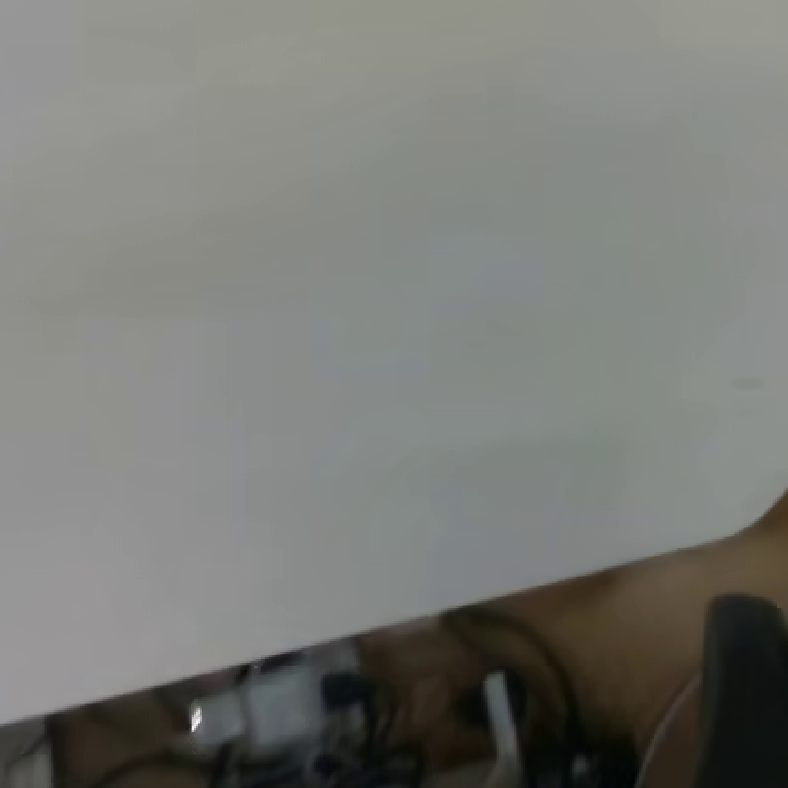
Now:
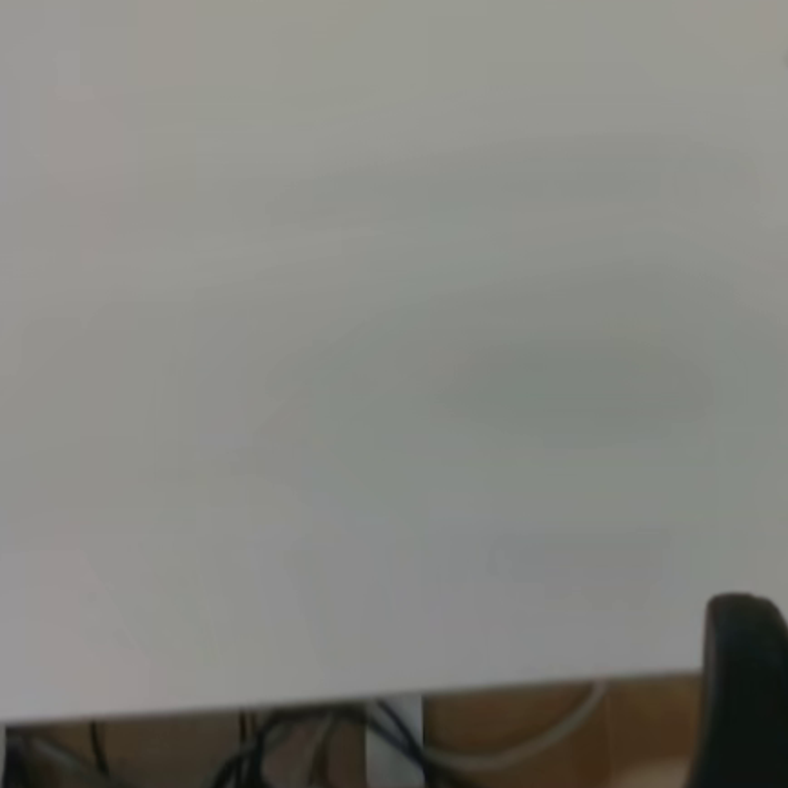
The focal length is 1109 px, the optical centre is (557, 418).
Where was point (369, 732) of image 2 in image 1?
hidden
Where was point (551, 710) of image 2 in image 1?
hidden
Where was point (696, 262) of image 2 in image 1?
[613, 133]
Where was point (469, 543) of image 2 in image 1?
[437, 468]
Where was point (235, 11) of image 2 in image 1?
out of view
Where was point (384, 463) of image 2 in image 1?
[337, 403]
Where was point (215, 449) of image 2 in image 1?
[166, 418]
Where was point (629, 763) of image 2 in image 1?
hidden
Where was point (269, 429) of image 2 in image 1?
[215, 388]
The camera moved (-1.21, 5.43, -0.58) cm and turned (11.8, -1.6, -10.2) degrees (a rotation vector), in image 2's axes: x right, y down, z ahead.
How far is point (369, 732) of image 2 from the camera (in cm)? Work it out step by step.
Match in image 1: hidden, so can't triangulate
Depth ≈ 108.6 cm
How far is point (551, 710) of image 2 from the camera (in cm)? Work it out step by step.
Match in image 1: hidden, so can't triangulate
Depth ≈ 110.1 cm
